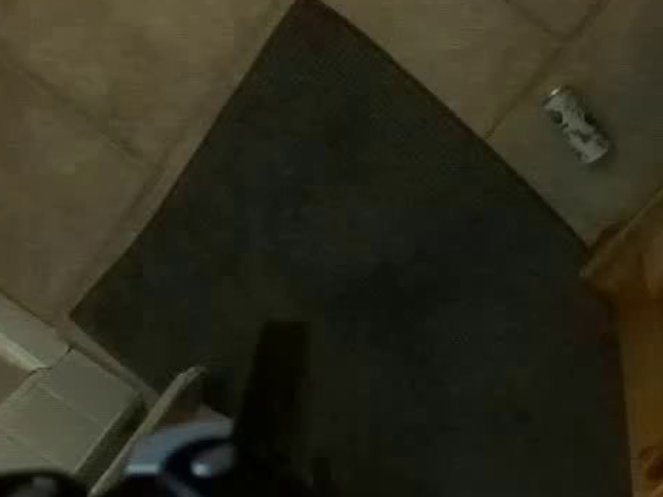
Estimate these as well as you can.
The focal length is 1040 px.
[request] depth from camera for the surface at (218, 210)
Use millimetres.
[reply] 1513mm
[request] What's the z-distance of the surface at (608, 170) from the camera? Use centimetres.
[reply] 135.9cm
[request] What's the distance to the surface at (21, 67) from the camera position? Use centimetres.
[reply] 151.3cm
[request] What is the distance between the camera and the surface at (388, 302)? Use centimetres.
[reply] 149.9cm
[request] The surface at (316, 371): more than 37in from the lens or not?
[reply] Yes
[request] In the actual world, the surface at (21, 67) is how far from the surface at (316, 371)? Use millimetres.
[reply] 614mm
